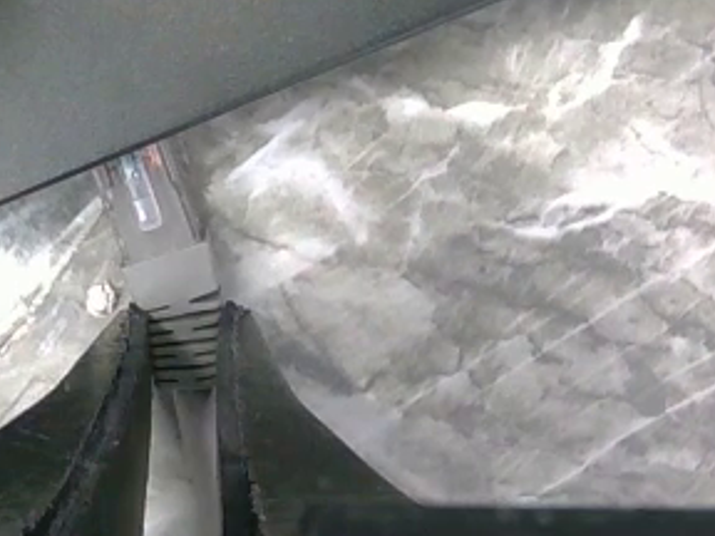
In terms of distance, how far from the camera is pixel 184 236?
0.473ft

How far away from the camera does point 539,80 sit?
0.15 meters

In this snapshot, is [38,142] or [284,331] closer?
[38,142]

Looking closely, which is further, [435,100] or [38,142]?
[435,100]

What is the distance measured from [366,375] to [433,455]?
0.02m

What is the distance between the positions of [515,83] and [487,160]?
0.01 metres

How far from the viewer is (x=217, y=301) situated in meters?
0.15

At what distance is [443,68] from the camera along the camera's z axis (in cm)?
15.1

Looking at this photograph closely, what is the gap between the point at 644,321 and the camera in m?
0.16

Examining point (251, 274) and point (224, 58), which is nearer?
point (224, 58)

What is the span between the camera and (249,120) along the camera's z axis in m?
0.15

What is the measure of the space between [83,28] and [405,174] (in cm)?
5.6

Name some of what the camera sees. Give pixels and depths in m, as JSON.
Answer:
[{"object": "grey plug", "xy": [170, 276], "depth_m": 0.145}]

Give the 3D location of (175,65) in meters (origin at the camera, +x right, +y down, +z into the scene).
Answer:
(-0.024, -0.026, 0.124)

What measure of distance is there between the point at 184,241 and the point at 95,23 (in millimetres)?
37

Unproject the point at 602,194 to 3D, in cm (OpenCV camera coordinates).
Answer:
(3.7, -1.1, 15.7)

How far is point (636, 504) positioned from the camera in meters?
0.17

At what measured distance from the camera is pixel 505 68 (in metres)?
0.15
